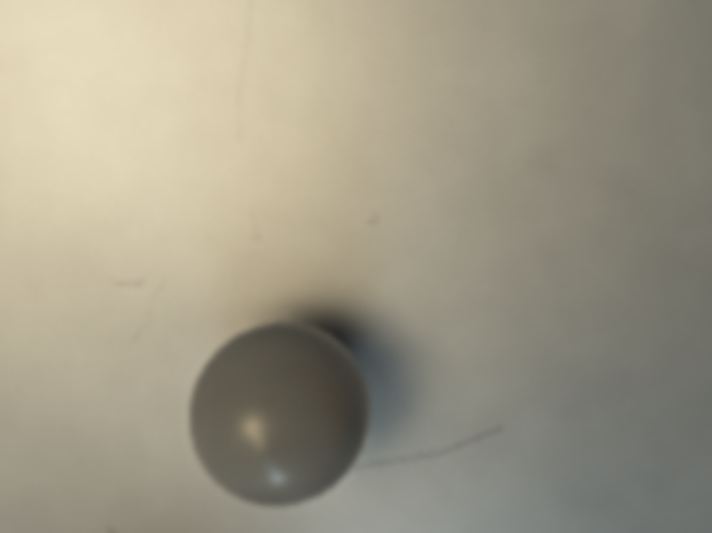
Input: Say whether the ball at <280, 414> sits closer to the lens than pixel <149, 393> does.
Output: Yes.
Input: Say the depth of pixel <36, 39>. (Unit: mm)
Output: Roughly 219 millimetres.
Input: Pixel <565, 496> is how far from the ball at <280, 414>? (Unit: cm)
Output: Roughly 9.1 centimetres.
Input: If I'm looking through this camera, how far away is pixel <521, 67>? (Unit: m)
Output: Roughly 0.210 metres.
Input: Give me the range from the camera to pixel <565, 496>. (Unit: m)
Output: Roughly 0.240 metres.
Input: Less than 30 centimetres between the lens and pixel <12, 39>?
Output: Yes.
